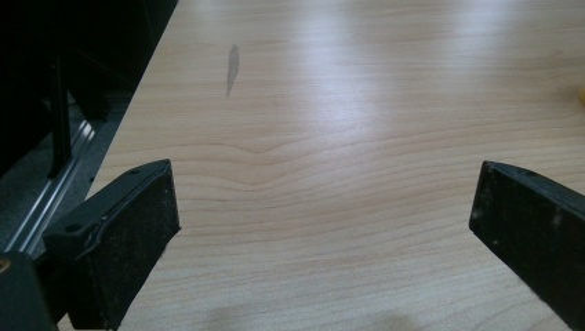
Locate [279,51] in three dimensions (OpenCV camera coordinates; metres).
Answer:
(-0.014, -0.116, 0.305)

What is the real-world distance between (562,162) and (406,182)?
0.337 ft

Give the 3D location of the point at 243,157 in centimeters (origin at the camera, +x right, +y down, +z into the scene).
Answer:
(-3.2, -0.5, 19.8)

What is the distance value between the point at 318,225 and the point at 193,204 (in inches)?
2.82

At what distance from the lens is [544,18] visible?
0.353m

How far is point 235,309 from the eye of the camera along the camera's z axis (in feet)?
0.431

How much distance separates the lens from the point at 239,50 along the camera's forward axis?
1.016ft

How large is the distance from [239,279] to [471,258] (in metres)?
0.112

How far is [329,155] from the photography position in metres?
0.198

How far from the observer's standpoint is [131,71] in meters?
1.370

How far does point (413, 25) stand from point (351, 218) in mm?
288

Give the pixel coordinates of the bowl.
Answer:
(581, 95)

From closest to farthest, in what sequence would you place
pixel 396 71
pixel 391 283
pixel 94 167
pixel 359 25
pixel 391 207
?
pixel 391 283, pixel 391 207, pixel 396 71, pixel 359 25, pixel 94 167

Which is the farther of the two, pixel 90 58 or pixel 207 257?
pixel 90 58

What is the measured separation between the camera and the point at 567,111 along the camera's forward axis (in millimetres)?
225

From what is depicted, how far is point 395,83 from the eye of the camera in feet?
0.847

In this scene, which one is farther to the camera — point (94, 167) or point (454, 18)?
point (94, 167)

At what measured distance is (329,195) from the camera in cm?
17.5
